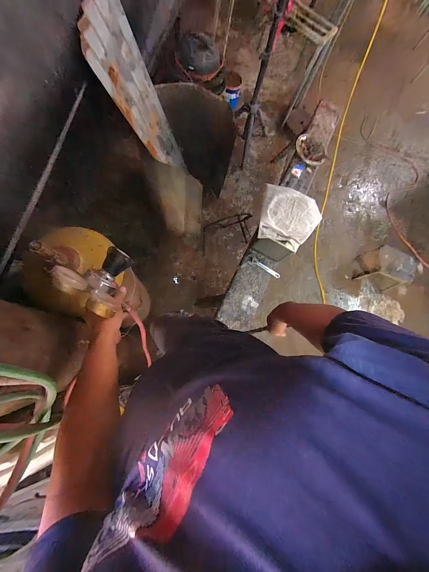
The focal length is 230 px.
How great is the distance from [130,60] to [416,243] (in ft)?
8.101

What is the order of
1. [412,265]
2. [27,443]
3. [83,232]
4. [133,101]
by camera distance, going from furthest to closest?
[412,265], [133,101], [83,232], [27,443]

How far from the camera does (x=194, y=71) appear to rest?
4.481ft

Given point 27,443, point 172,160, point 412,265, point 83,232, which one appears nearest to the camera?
point 27,443

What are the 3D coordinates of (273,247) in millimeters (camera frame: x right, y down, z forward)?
(300, -194, 1187)

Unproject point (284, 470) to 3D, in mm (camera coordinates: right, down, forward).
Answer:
(48, 127, 160)

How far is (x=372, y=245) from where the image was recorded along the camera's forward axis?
5.950 ft

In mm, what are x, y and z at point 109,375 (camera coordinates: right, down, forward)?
(-202, 174, 449)

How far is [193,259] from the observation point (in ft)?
5.131

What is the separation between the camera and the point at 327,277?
5.457 feet

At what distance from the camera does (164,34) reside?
1.299 meters

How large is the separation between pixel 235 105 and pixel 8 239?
187.9cm

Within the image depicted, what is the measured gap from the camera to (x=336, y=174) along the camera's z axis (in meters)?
1.878

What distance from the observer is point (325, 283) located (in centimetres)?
166.6

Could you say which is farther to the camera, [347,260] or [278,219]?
[347,260]

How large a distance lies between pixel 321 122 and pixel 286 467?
1.802 meters

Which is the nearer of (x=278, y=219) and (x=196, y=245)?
(x=278, y=219)

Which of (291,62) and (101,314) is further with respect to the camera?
(291,62)

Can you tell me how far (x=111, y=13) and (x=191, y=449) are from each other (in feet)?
4.095

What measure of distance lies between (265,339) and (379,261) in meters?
1.283

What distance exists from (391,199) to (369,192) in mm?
178

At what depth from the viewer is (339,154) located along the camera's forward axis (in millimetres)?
1828

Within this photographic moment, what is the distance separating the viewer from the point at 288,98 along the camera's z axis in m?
1.776
